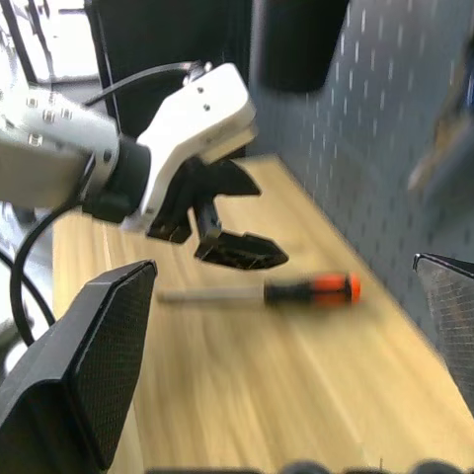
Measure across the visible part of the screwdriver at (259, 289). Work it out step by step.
True span ~ 15.5 cm
Edge pixels: (194, 289), (359, 289)
Span in pixels = 359 - 194 = 165 px
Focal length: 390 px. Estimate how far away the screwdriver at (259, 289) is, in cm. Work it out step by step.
Depth = focal length * true span / span in pixels = 390 * 15.5 / 165 = 36.6 cm
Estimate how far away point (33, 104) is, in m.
0.211
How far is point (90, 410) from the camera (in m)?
0.066
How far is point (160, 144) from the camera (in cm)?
24.7
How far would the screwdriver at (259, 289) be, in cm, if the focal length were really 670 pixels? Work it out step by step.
Depth = focal length * true span / span in pixels = 670 * 15.5 / 165 = 62.9 cm
